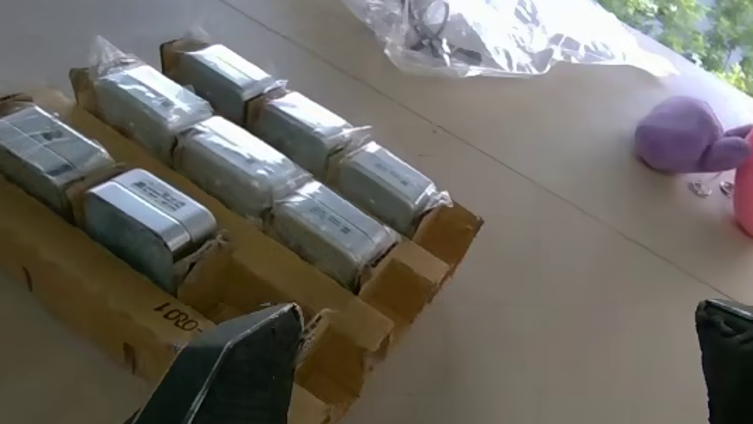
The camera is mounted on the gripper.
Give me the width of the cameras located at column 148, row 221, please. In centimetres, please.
about 4.3 cm
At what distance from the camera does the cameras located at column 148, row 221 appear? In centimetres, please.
about 19.7 cm
